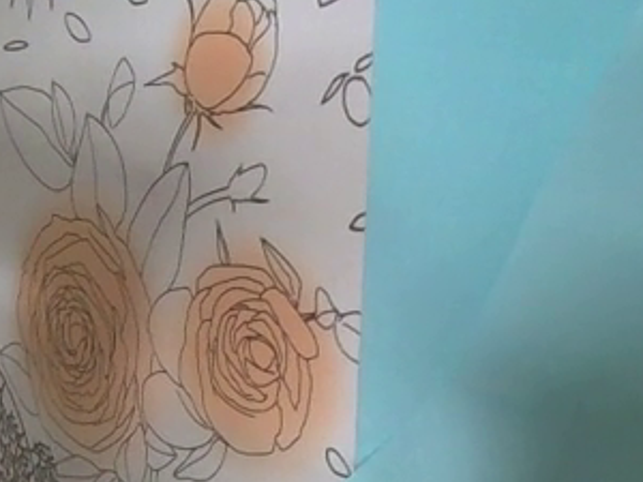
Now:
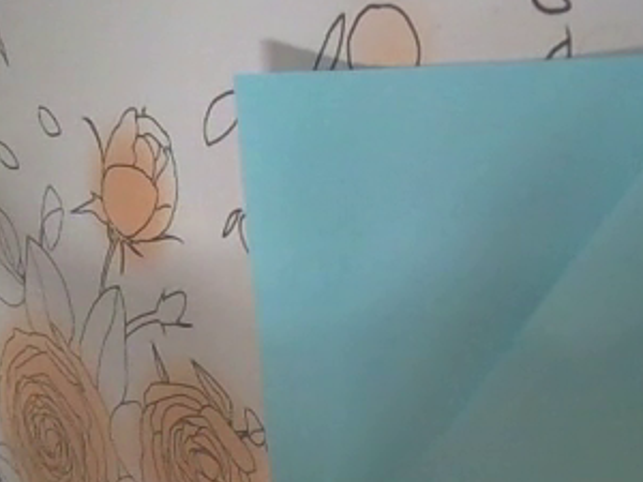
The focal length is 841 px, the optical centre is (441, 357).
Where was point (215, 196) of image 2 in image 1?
[319, 60]
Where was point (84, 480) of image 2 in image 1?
[107, 379]
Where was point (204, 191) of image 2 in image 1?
[308, 55]
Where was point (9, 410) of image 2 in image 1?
[30, 305]
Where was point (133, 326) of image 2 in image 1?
[198, 205]
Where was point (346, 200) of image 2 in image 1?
[474, 56]
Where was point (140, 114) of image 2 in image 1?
out of view
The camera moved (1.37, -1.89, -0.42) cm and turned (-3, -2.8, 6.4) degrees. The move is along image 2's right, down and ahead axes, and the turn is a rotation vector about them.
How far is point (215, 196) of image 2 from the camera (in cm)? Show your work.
Same point in image 1: (319, 60)
Lens distortion: small
With the camera's turn undone = (319, 60) rotated by (3, 2.8, -6.4) degrees = (323, 25)
Disparity in y = 25 − 196 = -171 px
Pixels from centre = 25 − 357 = -332 px
Depth = (focal length × move down − pixels from centre × move ahead) / disparity = (841 × (-1.89) − (-332) × (-0.42)) / (-171) = (-1589.49 − 139.44) / (-171) = -1728.93 / (-171) = 10.1 cm
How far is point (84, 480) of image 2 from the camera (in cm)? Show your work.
Same point in image 1: (107, 379)
Lens distortion: small
With the camera's turn undone = (107, 379) rotated by (3, 2.8, -6.4) degrees = (156, 369)
Disparity in y = 369 − 480 = -111 px
Pixels from centre = 369 − 357 = 12 px
Depth = (focal length × move down − pixels from centre × move ahead) / disparity = (841 × (-1.89) − 12 × (-0.42)) / (-111) = (-1589.49 − (-5.04)) / (-111) = -1584.45 / (-111) = 14.3 cm
